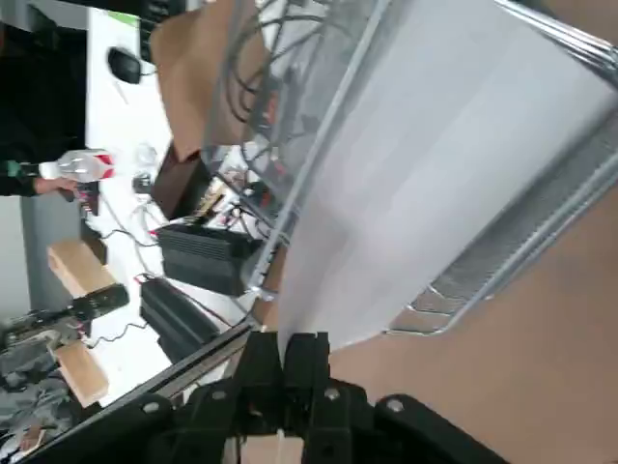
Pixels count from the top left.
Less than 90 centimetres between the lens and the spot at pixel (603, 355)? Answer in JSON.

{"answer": true}

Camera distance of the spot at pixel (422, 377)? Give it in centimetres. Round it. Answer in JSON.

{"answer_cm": 58}

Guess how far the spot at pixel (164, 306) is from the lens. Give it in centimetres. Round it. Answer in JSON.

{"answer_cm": 91}

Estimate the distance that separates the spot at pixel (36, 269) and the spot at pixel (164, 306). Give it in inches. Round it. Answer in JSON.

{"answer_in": 174}

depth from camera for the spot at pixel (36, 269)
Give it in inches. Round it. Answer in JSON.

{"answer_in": 169}

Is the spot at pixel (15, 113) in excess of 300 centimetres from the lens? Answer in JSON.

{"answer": false}

